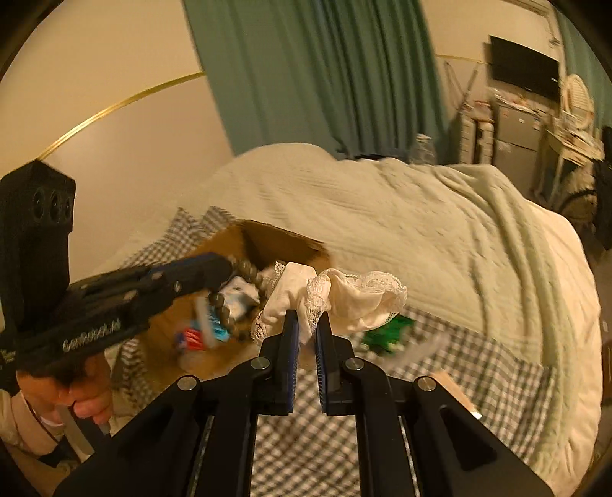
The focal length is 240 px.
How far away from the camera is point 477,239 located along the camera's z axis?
40.7 cm

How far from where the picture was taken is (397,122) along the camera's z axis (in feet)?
6.166

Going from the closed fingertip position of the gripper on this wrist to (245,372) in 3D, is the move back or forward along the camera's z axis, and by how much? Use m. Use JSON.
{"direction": "back", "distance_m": 0.055}

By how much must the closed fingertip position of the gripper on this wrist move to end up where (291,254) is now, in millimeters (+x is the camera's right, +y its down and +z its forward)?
(-23, -38, 237)

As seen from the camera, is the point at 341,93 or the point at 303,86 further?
the point at 341,93

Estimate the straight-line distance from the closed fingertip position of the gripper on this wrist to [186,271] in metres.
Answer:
0.079

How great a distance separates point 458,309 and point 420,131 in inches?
83.23

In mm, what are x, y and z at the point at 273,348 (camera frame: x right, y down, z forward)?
(-13, 38, 91)

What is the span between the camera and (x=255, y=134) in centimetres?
117.5

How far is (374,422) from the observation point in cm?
5.2

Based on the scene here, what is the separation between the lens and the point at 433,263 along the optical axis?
40.4 centimetres

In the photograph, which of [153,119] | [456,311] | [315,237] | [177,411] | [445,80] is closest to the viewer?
[177,411]

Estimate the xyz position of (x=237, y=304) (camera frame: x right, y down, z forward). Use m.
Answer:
(-0.116, 0.082, 0.384)

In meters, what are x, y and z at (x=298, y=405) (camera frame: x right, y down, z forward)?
(-0.011, 0.205, 0.276)

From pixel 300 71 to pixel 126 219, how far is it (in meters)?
1.456

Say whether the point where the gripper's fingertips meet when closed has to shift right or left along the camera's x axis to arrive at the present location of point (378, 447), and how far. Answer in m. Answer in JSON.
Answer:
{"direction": "right", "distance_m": 0.018}

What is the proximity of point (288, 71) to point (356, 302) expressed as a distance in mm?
1664

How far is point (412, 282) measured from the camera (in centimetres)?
37.2

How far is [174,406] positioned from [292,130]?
161.2cm

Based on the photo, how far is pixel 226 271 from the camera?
159 millimetres

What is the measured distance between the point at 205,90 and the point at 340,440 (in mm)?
1191

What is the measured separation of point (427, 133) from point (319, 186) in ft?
5.822

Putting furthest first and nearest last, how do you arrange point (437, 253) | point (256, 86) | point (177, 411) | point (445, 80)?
1. point (445, 80)
2. point (256, 86)
3. point (437, 253)
4. point (177, 411)

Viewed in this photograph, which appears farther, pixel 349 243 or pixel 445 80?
pixel 445 80

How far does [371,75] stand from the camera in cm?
165.8

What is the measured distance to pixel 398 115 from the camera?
1.827 metres

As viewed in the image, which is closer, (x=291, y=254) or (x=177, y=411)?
(x=177, y=411)
